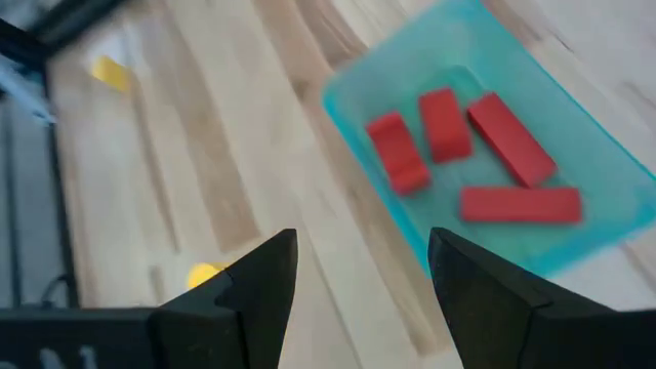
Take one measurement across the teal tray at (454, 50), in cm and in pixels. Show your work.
Physical span ≈ 20.2 cm
Edges: (401, 30), (568, 264)
Span in pixels = sqrt((568 - 401)^2 + (264 - 30)^2) = 287 px
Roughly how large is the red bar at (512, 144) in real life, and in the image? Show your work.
Physical span ≈ 7.6 cm
Edges: (476, 101), (543, 180)
Span in pixels = sqrt((543 - 476)^2 + (180 - 101)^2) = 104 px
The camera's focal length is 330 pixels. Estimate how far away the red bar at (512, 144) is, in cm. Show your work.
Depth = focal length * physical span / span in pixels = 330 * 7.6 / 104 = 24.1 cm
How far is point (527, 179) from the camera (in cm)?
23.1
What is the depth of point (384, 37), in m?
0.315
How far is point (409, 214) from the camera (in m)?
0.269
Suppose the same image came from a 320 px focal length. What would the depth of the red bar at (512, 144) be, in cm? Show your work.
Depth = focal length * physical span / span in pixels = 320 * 7.6 / 104 = 23.4 cm
